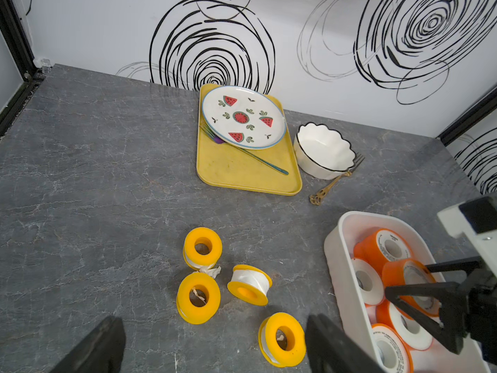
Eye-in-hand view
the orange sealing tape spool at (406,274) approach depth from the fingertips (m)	0.177
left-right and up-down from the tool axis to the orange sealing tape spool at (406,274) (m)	right 0.265, down 0.152
